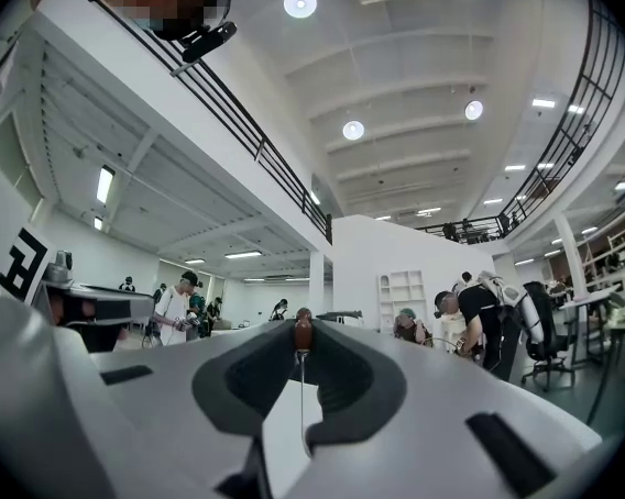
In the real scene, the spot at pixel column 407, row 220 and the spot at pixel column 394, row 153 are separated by 4.47 meters, point to point.
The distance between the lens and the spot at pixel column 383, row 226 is 4.41 meters.
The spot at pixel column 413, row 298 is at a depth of 3.50 meters.
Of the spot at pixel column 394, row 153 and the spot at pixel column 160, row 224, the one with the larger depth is the spot at pixel column 394, row 153.
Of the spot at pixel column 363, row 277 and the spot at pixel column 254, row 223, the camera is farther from the spot at pixel column 363, row 277.
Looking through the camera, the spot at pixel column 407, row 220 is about 8.77 meters away.
